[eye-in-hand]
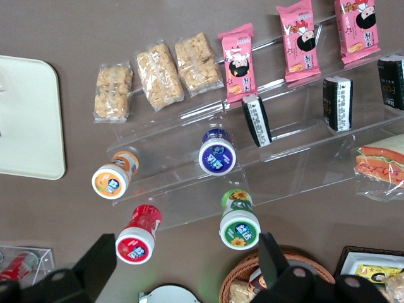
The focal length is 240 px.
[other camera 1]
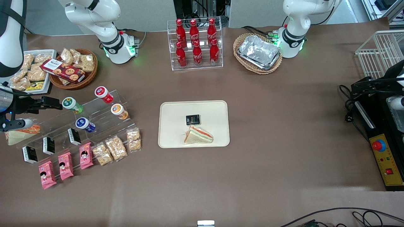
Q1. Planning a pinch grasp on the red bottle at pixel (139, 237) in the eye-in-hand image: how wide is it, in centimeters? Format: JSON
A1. {"estimate_cm": 4.9}

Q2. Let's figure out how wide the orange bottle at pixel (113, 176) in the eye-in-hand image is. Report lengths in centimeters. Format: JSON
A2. {"estimate_cm": 4.9}

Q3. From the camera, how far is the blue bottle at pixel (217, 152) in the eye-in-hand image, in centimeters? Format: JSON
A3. {"estimate_cm": 35.4}

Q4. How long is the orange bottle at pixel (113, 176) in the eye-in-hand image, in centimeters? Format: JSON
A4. {"estimate_cm": 9.5}

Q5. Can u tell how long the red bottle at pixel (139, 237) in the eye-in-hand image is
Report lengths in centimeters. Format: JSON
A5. {"estimate_cm": 9.2}

